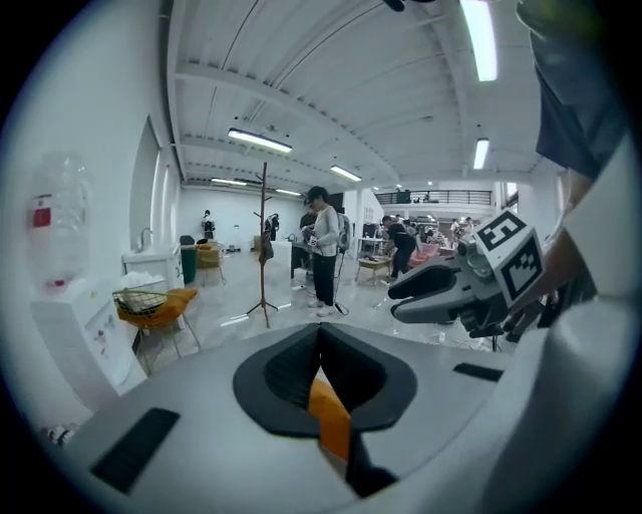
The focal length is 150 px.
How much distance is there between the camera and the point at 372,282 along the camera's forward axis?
3.015 m

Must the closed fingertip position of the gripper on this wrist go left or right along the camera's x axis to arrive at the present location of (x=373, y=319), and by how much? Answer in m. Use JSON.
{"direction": "right", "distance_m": 0.656}

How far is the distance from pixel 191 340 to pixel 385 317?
215.8cm

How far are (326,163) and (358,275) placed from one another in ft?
10.066

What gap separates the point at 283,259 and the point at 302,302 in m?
2.074

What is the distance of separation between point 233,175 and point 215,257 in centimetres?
268.5

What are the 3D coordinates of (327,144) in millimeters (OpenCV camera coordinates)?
(170, -2286, 2814)

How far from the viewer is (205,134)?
207.7cm

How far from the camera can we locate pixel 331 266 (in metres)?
1.717

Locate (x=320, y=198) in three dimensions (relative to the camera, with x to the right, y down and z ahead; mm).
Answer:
(11, -616, 1688)

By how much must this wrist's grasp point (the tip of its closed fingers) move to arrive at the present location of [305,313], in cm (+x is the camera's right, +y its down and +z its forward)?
(-18.3, 72.2, 168.3)

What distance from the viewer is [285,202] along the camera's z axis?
211.59 inches

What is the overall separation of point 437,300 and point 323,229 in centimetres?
150.3

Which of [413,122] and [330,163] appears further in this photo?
[330,163]

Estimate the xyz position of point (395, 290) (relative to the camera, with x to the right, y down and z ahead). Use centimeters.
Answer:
(11.3, 5.8, 20.7)

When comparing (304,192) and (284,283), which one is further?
(304,192)

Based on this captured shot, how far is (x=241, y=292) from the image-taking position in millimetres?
2220

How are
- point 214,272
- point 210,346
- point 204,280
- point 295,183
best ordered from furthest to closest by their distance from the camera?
point 295,183 → point 214,272 → point 204,280 → point 210,346

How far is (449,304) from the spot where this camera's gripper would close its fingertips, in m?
0.131

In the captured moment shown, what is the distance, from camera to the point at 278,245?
161.57 inches

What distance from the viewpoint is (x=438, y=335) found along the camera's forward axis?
4.246ft

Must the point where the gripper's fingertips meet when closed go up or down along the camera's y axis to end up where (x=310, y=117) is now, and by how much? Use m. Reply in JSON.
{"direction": "up", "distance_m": 2.041}

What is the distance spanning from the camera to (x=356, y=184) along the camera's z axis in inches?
188.14

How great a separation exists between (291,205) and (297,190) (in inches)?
23.53

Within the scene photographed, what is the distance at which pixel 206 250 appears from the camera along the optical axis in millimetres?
3060

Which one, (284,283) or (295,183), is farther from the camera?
(295,183)

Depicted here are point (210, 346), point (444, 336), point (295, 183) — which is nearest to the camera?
point (210, 346)
